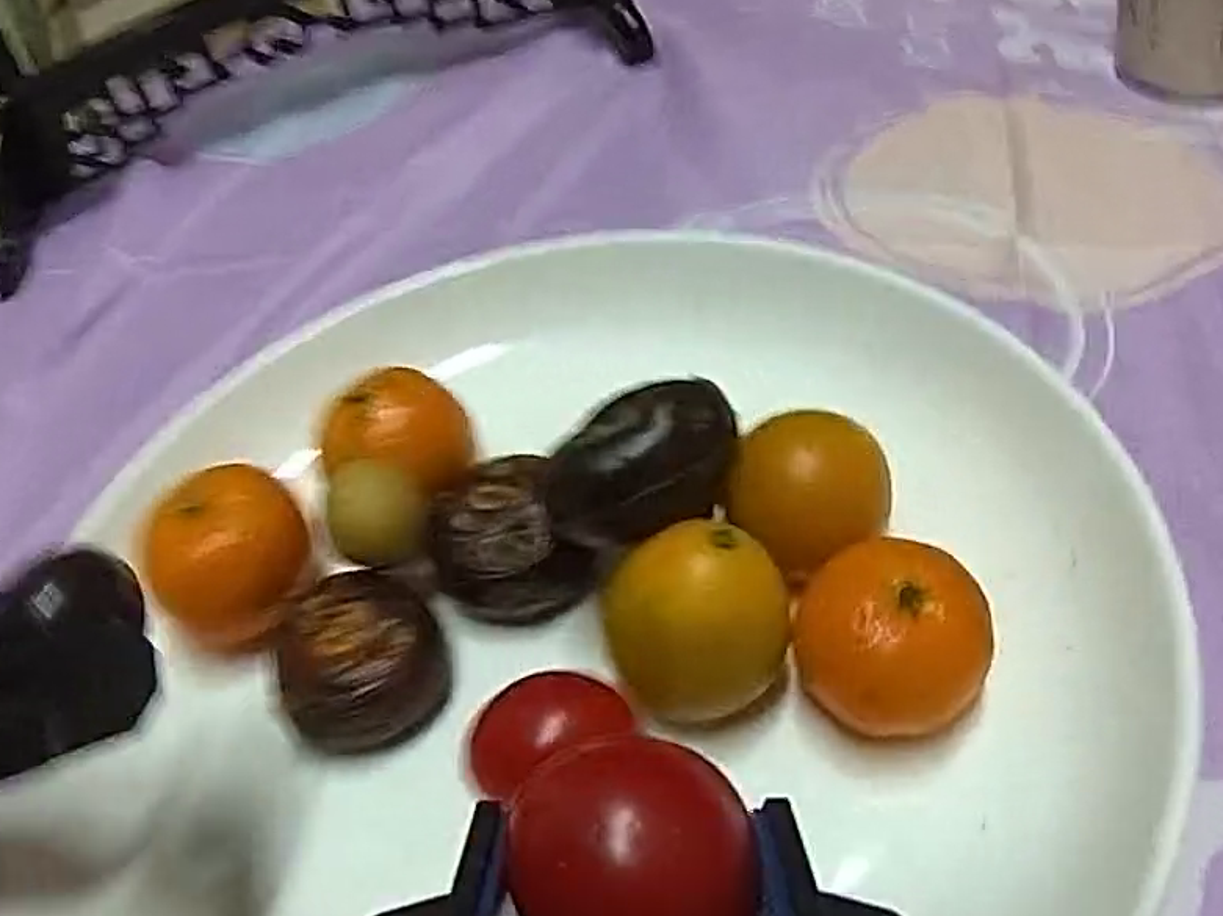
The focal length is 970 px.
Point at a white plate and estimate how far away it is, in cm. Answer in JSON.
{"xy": [187, 876], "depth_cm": 18.6}
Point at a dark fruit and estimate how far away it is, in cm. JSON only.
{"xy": [360, 656], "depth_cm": 19.0}
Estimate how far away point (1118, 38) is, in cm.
35.9
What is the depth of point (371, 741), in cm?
19.3
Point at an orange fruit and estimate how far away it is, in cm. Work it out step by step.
Position in the image: (891, 628)
Edges: (893, 537), (893, 738)
Apparent size = 738 − 537 = 201 px
Actual size ≈ 3.7 cm
Depth = focal length × actual size ÷ apparent size = 970 × 3.7 ÷ 201 = 17.9 cm
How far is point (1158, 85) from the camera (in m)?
0.348
